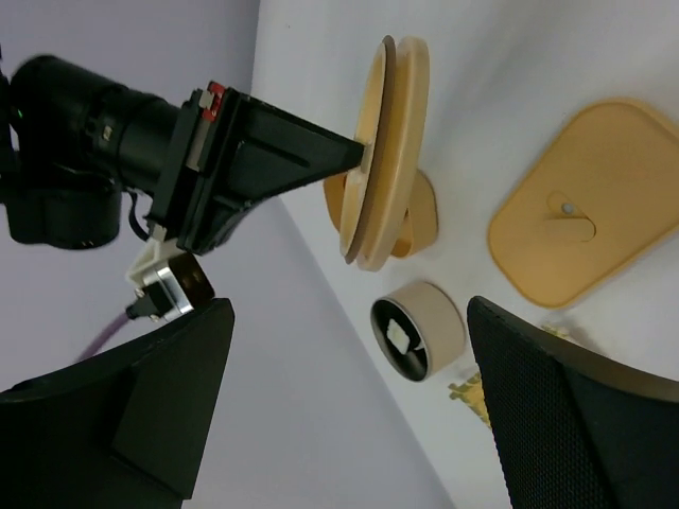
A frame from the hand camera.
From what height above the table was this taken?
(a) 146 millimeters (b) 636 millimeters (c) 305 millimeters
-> c
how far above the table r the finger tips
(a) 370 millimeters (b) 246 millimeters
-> b
